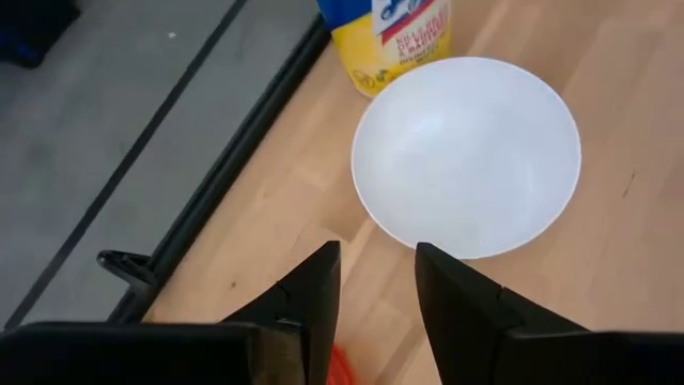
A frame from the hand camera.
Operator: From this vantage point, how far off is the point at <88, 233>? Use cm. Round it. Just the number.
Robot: 152
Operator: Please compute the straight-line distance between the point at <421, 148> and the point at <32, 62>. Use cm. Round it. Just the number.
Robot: 264
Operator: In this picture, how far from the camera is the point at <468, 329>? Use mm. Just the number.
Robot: 70
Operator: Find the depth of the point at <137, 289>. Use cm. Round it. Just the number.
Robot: 34
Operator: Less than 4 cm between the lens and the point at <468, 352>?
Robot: no
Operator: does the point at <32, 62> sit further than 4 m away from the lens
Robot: no
